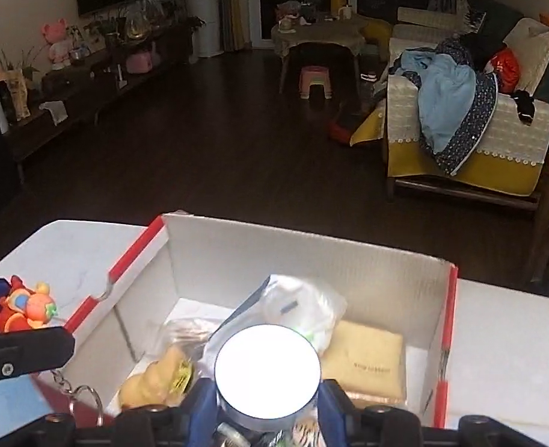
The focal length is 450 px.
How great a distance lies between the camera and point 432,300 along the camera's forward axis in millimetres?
372

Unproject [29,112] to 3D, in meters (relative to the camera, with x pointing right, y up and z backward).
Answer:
(-1.477, 0.717, -2.390)

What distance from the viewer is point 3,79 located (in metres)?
2.20

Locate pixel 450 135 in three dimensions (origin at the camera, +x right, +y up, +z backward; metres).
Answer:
(0.656, 0.343, -1.575)

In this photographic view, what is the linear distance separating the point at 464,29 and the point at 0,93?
290.1 centimetres

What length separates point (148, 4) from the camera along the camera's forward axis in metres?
3.63

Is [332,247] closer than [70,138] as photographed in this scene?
Yes

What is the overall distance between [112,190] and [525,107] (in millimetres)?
1946

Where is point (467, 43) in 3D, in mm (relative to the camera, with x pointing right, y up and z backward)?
(932, 909, -1933)

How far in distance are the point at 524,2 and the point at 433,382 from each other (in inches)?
116.81

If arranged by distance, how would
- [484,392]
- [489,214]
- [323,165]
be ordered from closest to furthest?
[484,392], [489,214], [323,165]

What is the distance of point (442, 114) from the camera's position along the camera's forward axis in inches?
60.86

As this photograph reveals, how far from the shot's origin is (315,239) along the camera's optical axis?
0.39m

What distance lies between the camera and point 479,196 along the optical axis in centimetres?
177.9

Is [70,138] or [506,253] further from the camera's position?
[70,138]

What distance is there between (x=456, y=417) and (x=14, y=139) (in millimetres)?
2602

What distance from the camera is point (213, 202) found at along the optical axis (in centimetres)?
203.9

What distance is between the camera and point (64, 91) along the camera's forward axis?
8.782ft

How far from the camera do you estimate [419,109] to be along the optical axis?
5.170ft

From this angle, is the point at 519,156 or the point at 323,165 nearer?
the point at 519,156

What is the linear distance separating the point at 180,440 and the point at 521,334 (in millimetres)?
438

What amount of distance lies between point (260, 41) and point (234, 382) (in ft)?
16.17

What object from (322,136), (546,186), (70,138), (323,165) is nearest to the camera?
(546,186)
